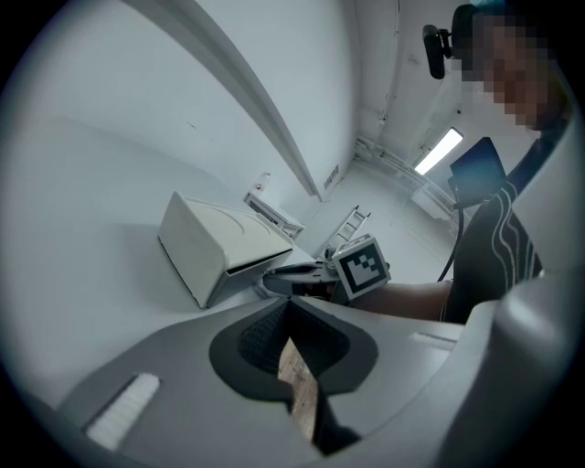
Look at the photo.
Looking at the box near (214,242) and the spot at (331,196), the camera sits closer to the box near (214,242).
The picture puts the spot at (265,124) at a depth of 1.05 metres.
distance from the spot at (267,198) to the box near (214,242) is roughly 1.81 metres
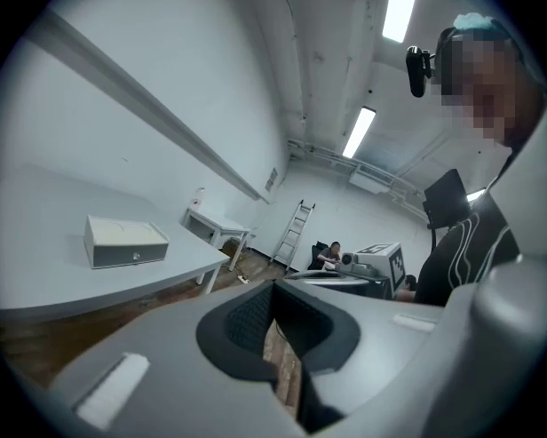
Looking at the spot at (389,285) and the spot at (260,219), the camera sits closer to the spot at (389,285).
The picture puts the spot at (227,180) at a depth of 2.00 metres.
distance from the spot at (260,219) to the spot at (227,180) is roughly 1.77 metres
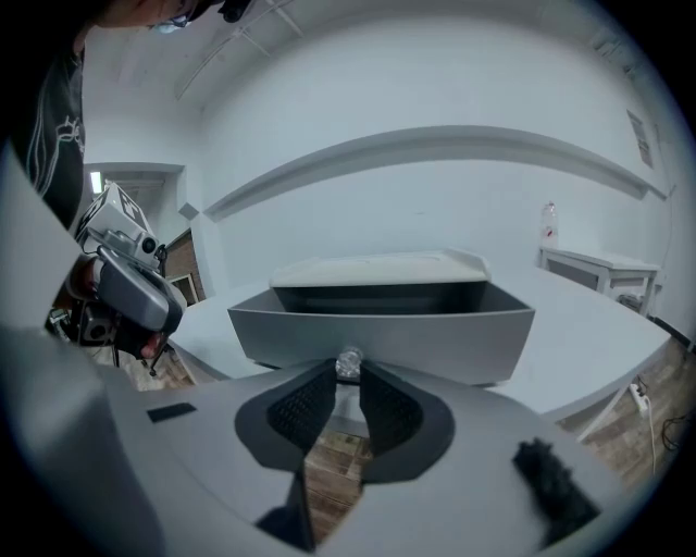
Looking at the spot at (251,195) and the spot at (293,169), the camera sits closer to the spot at (293,169).
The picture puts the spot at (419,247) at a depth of 1.01 metres.
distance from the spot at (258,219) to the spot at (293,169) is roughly 0.58 metres
